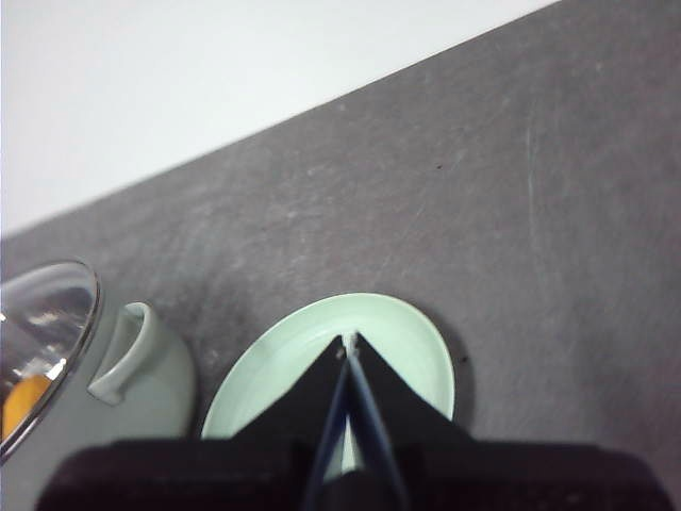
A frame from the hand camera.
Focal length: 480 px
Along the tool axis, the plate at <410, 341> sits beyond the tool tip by 20.4 centimeters.
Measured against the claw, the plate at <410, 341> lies right.
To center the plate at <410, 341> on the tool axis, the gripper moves 4.8 centimeters right and 12.3 centimeters down.
